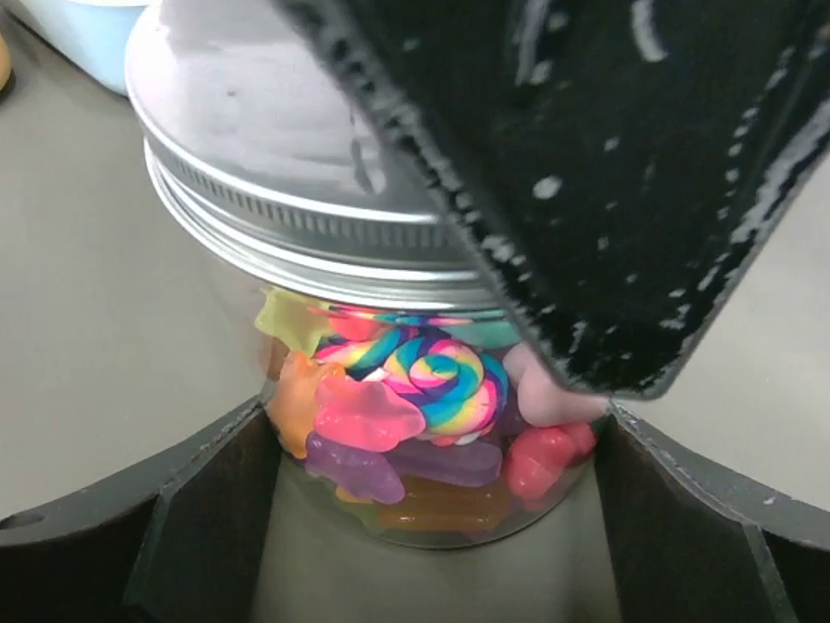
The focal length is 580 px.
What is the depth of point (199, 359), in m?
0.161
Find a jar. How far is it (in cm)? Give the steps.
Location: (423, 424)
Opposite edges: (128, 55), (521, 527)
Size in the image = √((521 − 128)² + (527 − 55)²) = 614 px
Real size ≈ 11.4 cm
Distance from the camera = focal length × real size / size in the image = 580 × 11.4 / 614 = 10.8 cm
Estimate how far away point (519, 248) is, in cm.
6.4
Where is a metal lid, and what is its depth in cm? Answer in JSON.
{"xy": [266, 162], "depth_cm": 6.8}
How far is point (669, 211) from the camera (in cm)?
6.0
